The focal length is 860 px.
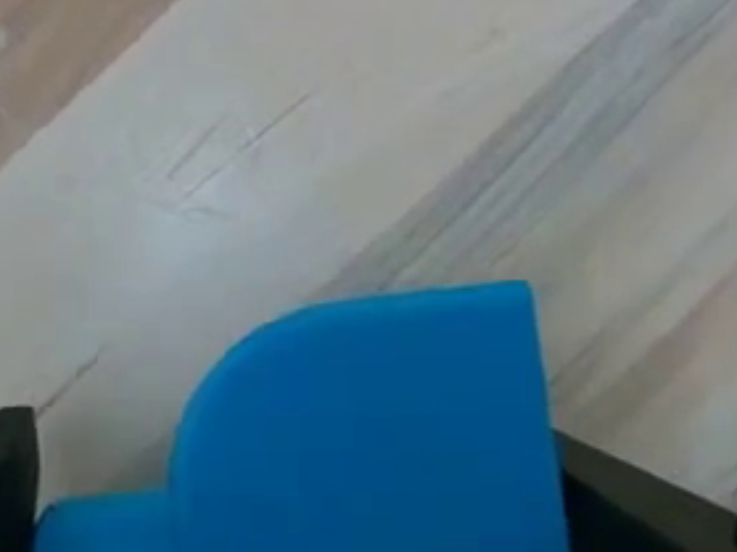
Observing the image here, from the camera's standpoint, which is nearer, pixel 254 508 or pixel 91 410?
pixel 254 508

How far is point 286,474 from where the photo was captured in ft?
0.26

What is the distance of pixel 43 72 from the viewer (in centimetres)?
11.4

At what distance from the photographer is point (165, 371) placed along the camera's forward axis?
0.367 ft

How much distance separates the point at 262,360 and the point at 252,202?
0.04 m

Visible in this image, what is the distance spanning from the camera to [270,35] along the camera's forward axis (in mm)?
118

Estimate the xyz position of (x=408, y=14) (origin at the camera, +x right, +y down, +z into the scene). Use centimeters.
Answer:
(0.5, -3.5, 12.0)

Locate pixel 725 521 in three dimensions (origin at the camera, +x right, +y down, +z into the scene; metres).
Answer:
(0.030, 0.021, 0.081)

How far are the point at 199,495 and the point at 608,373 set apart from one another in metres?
0.06

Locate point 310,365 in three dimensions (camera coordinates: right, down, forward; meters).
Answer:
(-0.006, 0.008, 0.080)

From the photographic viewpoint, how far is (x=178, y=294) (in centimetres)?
11.3

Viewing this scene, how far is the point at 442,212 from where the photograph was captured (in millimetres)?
118

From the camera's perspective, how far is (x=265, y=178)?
4.56 inches

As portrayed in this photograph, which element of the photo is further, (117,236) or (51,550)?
(117,236)

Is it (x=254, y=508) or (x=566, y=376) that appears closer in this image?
(x=254, y=508)

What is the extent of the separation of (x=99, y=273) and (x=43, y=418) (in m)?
0.02

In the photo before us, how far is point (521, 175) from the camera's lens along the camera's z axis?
0.12 m

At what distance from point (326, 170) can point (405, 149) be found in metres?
0.01

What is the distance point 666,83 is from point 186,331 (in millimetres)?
71

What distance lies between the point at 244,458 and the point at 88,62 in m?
0.07

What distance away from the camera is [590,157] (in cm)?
12.1
